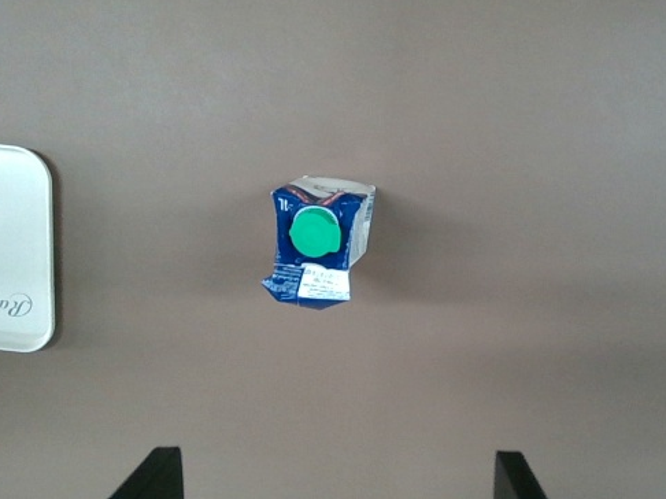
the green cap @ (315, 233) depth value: 14.1 in
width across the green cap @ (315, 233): 1.3 in
